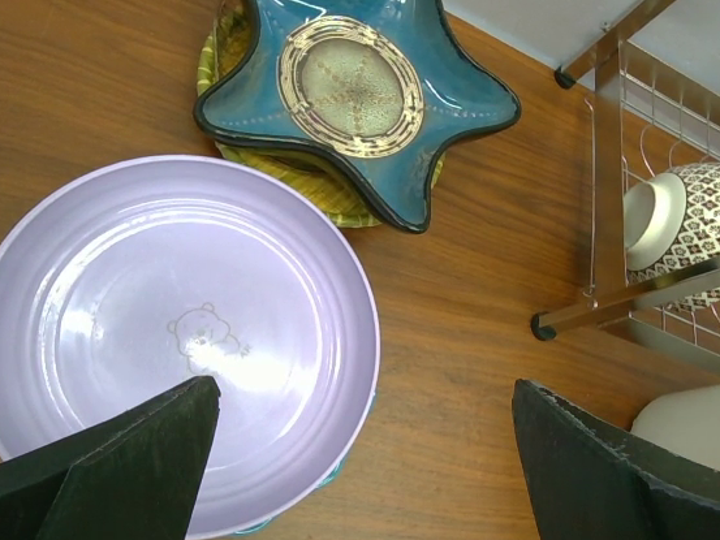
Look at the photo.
Q1. Please report the distance between the fingertips and the star-shaped plate located at (356, 80).
A1. 27 cm

Q2. Lateral offset direction of the lavender plate located at (166, 270) relative to the TCP: left or right?
A2. left

Q3. Quick check: fingertips to the lavender plate located at (166, 270), along the approach axis, how far?
A3. 12 cm

